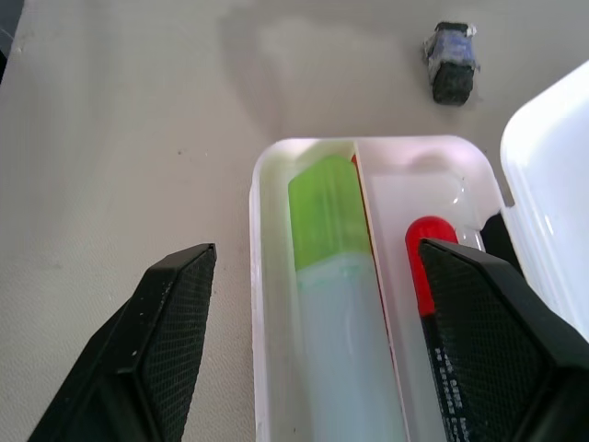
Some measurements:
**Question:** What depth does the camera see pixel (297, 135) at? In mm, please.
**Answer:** Approximately 160mm.

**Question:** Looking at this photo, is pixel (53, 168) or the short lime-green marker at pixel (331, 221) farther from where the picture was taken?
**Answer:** Pixel (53, 168) is further.

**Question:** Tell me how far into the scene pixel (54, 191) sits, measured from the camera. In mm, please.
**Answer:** It's about 142mm away.

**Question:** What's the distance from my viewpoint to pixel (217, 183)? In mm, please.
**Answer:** The camera is 148mm from pixel (217, 183).

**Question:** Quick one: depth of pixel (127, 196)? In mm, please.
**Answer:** 143mm or so.

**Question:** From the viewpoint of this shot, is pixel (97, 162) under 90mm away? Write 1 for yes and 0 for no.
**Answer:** 0

